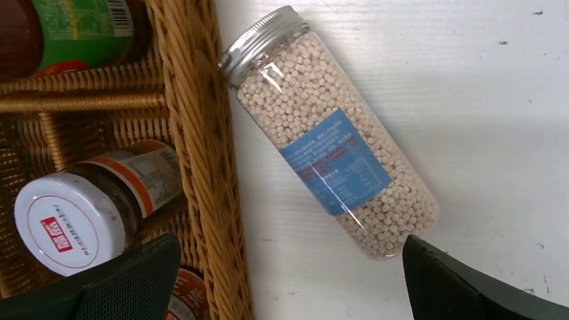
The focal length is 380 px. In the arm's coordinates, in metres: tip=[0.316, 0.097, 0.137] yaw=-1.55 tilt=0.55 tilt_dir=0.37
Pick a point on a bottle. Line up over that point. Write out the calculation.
Bottle: at (290, 83)
Spot straight below the gripper: (320, 186)
Error right in the picture ≈ -0.020 m
Error up in the picture ≈ 0.054 m
Picture right, in the arm's axes = (cos(yaw), sin(yaw)) = (cos(-1.55), sin(-1.55)) = (0.021, -1.000)
Picture up, in the arm's axes = (-sin(yaw), cos(yaw)) = (1.000, 0.021)
Move = error right * picture right + error up * picture up = -0.020 * (0.021, -1.000) + 0.054 * (1.000, 0.021) = (0.054, 0.021) m
Goal = tip + move = (0.316, 0.097) + (0.054, 0.021) = (0.370, 0.118) m
Length of the move = sqrt(0.054^2 + 0.021^2) = 0.058 m
Lined up before moving (within 0.02 m)? 0.058 >= 0.02, so no
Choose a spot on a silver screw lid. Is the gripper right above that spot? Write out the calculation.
Silver screw lid: at (283, 21)
Spot straight below the gripper: (320, 186)
Error right in the picture ≈ -0.023 m
Error up in the picture ≈ 0.086 m
Picture right, in the arm's axes = (cos(yaw), sin(yaw)) = (cos(-1.55), sin(-1.55)) = (0.021, -1.000)
Picture up, in the arm's axes = (-sin(yaw), cos(yaw)) = (1.000, 0.021)
Move = error right * picture right + error up * picture up = -0.023 * (0.021, -1.000) + 0.086 * (1.000, 0.021) = (0.086, 0.025) m
Goal = tip + move = (0.316, 0.097) + (0.086, 0.025) = (0.402, 0.122) m
Length of the move = sqrt(0.086^2 + 0.025^2) = 0.090 m
Lined up (within 0.02 m)? 0.090 >= 0.02, so no
